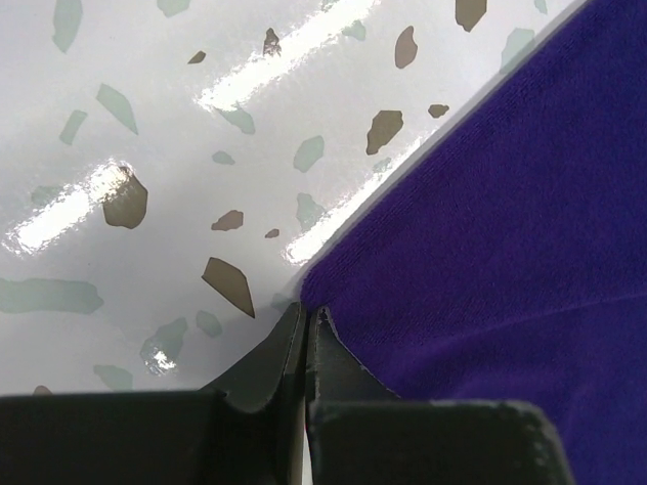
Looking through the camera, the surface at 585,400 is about 203 mm away.
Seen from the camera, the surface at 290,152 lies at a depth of 138 mm.
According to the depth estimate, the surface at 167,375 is 142 mm from the camera.
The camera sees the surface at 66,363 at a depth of 131 mm.
